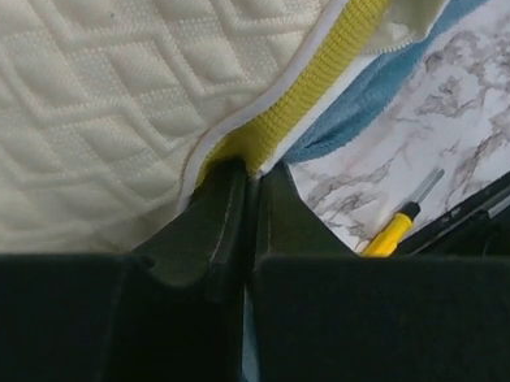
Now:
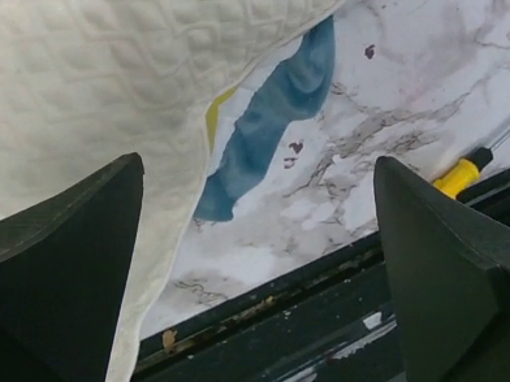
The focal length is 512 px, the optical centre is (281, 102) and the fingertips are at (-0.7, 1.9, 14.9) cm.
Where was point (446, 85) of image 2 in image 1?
[375, 153]
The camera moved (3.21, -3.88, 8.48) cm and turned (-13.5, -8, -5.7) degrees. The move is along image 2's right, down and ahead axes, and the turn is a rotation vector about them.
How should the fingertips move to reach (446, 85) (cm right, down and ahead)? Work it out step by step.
Match in image 1: (375, 153)
Lens distortion: small
Corrected for the turn = (375, 153) rotated by (13.5, 8, 5.7) degrees = (452, 45)
Parallax in y = 45 - 85 = -40 px
Pixels from centre = 45 - 102 = -57 px
Depth = (focal length × move down - pixels from centre × move ahead) / parallax = (512 × (-3.88) - (-57) × 8.48) / (-40) = (-1986.56 - (-483.36)) / (-40) = -1503.2 / (-40) = 37.6 cm
Right of the camera = (x - centre x) × depth / focal length = (446 - 281) × 37.6 / 512 = 12.1 cm
Down from the camera = (y - centre y) × depth / focal length = (85 - 102) × 37.6 / 512 = -1.2 cm
Offset = (right, down, depth) - fingertips = (12.1, -1.2, 37.6) - (-0.7, 1.9, 14.9) = (12.8, -3.1, 22.7) cm
Between the fingers? no
